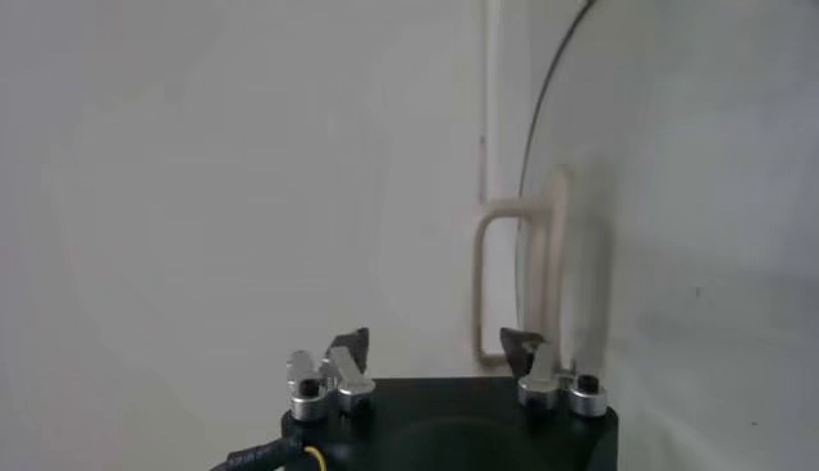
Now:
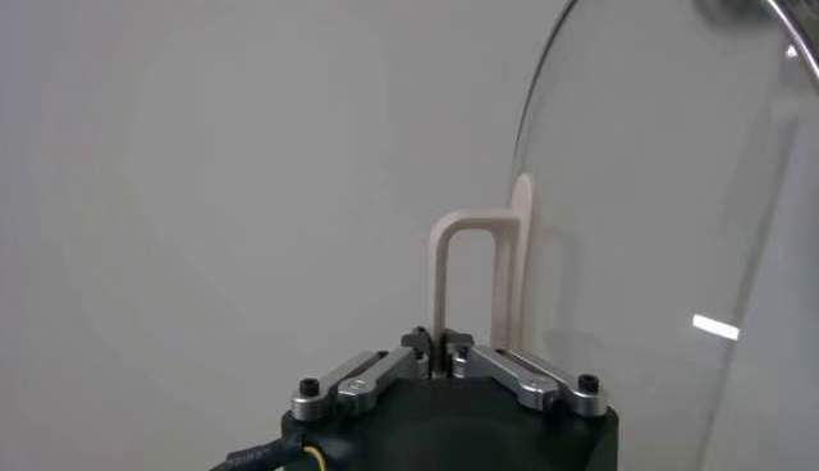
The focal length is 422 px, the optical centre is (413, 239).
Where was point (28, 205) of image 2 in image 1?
out of view
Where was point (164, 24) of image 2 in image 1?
out of view
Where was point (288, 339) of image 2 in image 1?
[54, 336]
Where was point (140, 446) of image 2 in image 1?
out of view
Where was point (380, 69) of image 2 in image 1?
[87, 46]
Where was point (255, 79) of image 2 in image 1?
out of view
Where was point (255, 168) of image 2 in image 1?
out of view
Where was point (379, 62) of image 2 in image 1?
[84, 38]
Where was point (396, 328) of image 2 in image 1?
[162, 302]
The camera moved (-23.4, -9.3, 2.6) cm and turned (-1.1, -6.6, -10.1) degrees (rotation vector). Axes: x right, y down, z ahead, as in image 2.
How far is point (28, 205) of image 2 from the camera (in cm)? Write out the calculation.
Match in image 1: out of view, so can't triangulate
Depth by eye ≈ 56.0 cm
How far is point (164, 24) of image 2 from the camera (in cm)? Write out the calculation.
Match in image 1: out of view, so can't triangulate
Depth by eye ≈ 50.7 cm
